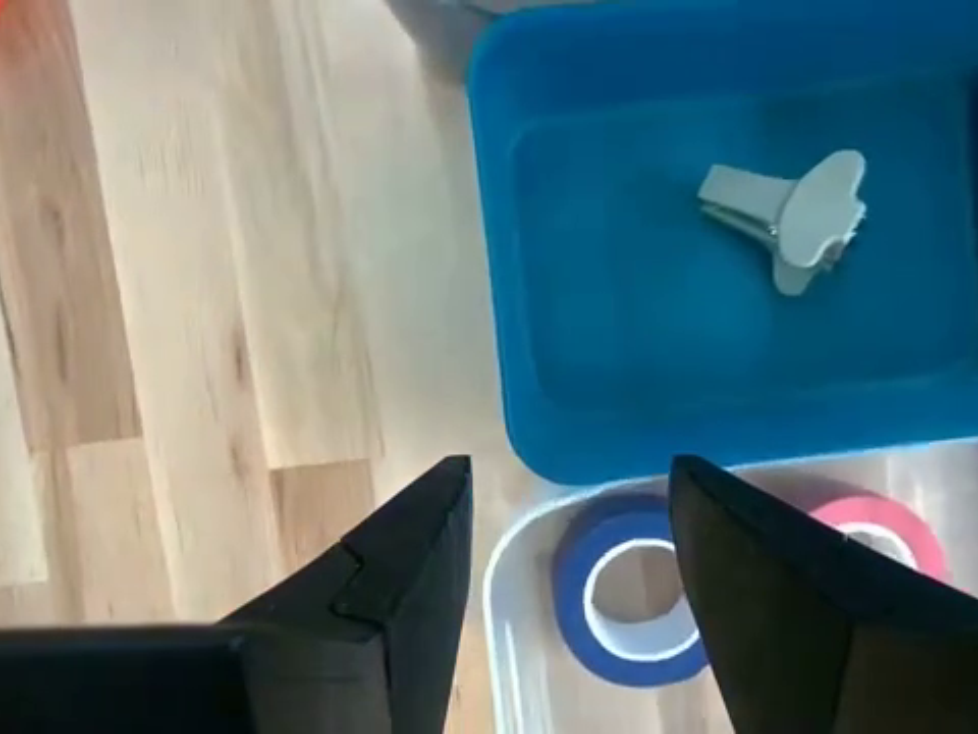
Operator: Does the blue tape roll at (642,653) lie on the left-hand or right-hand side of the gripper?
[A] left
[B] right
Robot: [B]
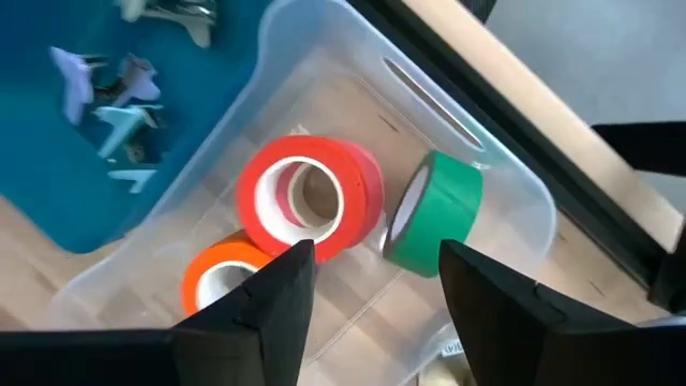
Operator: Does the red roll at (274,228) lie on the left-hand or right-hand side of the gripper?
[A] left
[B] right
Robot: [A]
